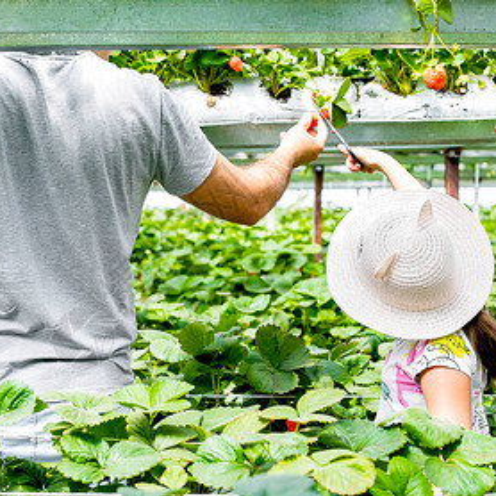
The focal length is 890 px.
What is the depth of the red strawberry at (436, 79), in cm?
253.7
